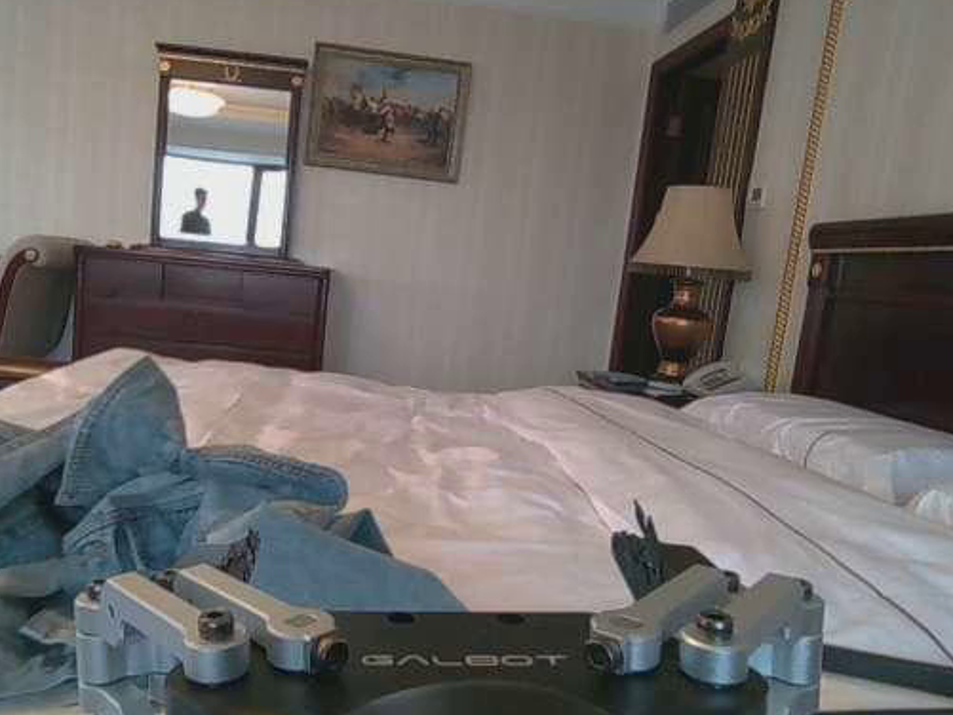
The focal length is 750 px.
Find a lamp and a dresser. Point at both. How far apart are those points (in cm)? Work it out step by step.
Lamp: pixel (691, 236), depth ≈ 264.3 cm
Dresser: pixel (168, 303), depth ≈ 343.3 cm
Difference across the image ≈ 211.4 cm
Depth difference = 343.3 − 264.3 = 79.0 cm
Distance = √(difference across the image² + depth difference²) = √(211.4² + 79.0²) = 225.7 cm
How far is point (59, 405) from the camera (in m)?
1.331
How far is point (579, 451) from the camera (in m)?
1.294
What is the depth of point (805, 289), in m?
2.418
